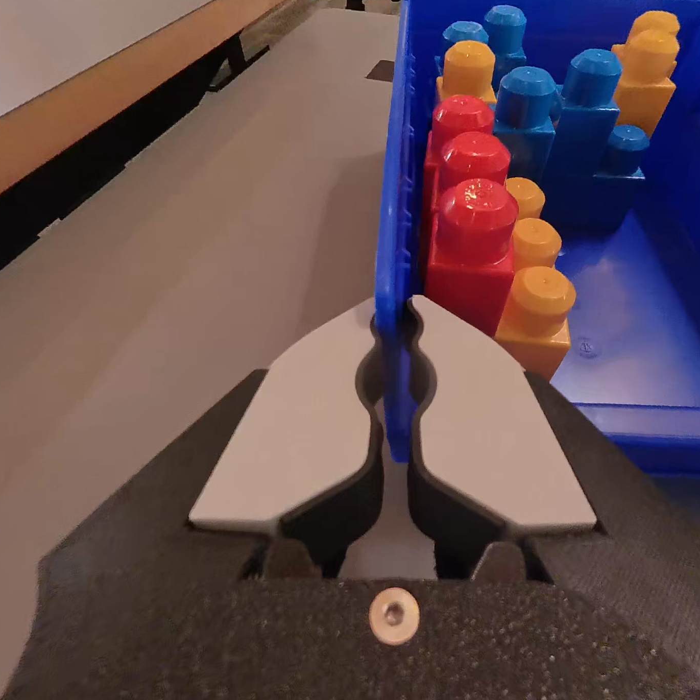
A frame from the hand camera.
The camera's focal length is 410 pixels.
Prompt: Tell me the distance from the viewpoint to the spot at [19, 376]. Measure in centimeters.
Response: Approx. 22.8 centimeters

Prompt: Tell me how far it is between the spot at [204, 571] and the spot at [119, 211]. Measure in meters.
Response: Approx. 0.305 meters

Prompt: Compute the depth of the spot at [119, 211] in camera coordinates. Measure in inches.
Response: Approx. 11.9 inches

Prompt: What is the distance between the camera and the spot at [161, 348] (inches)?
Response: Approx. 9.1 inches

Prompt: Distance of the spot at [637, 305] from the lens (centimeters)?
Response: Approx. 21.6 centimeters

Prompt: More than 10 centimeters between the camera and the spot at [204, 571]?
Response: No

